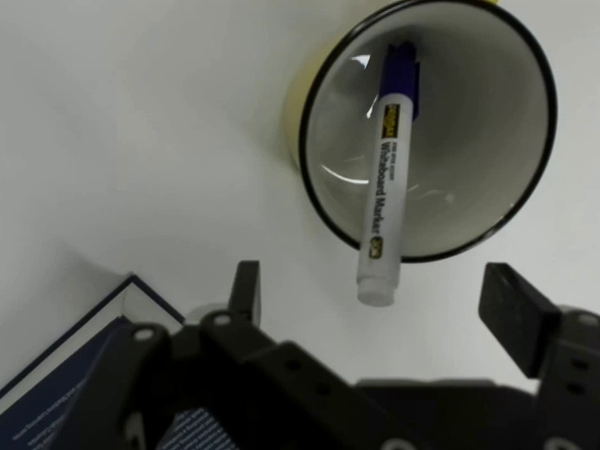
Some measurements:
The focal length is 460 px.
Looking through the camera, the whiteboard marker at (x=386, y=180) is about 170 mm away.
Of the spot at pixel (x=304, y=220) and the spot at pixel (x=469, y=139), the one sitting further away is the spot at pixel (x=304, y=220).
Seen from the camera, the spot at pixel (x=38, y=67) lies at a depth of 218 mm.
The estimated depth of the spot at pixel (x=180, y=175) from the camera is 246 mm.
